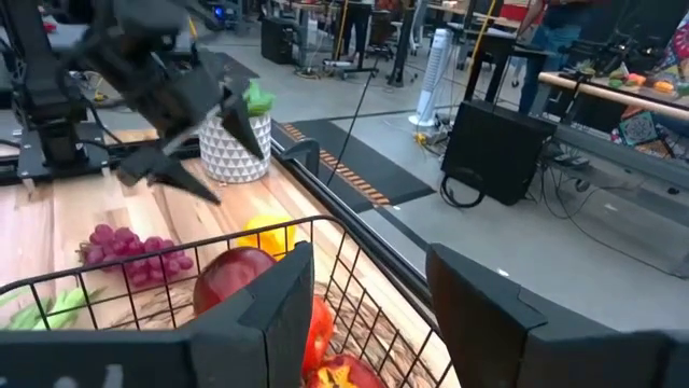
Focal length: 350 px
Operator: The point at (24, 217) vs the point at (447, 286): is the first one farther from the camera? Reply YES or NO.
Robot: YES.
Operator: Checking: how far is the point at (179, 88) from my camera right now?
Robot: 337 millimeters.
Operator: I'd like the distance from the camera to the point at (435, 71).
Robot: 3394 millimeters.
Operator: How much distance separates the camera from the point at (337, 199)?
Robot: 622 millimeters.
